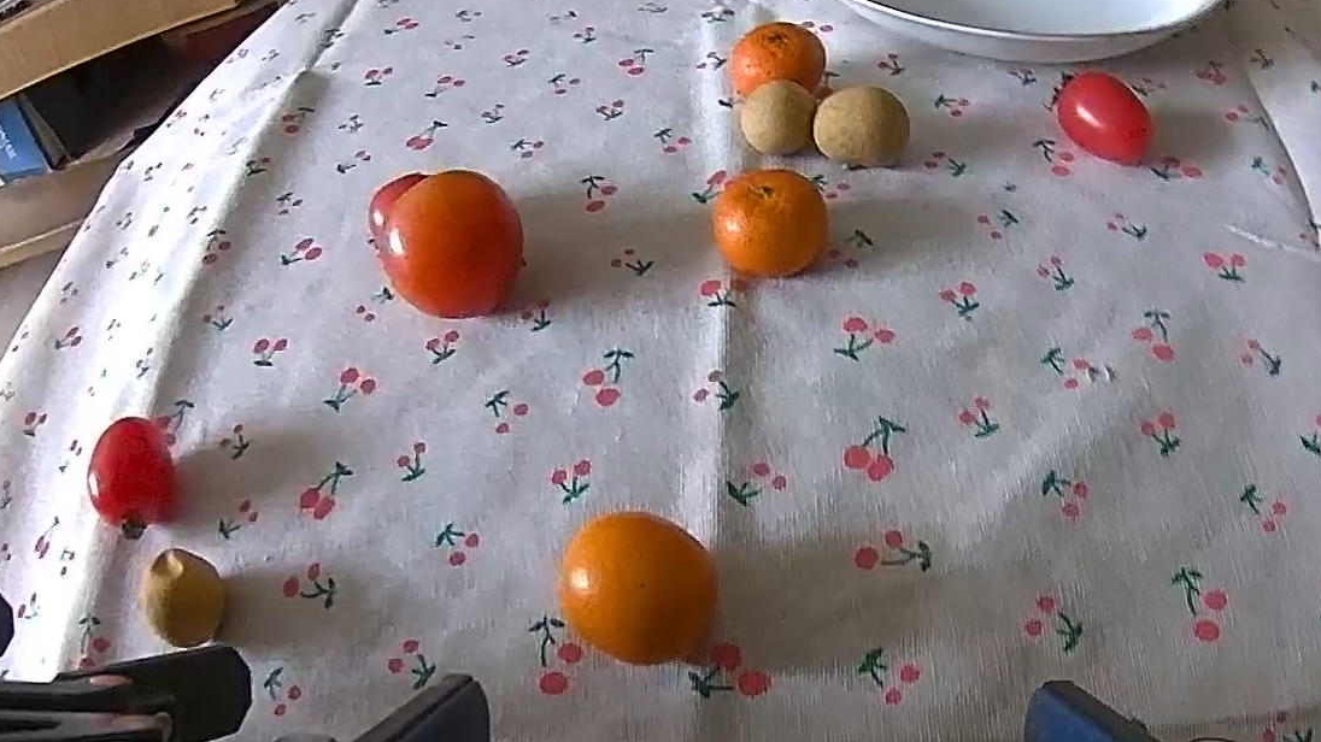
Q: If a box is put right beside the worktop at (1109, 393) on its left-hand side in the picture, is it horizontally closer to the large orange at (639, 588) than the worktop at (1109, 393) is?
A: yes
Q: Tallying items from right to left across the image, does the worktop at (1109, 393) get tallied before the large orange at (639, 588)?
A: yes
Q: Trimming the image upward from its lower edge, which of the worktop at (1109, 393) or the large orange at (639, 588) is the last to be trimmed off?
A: the worktop
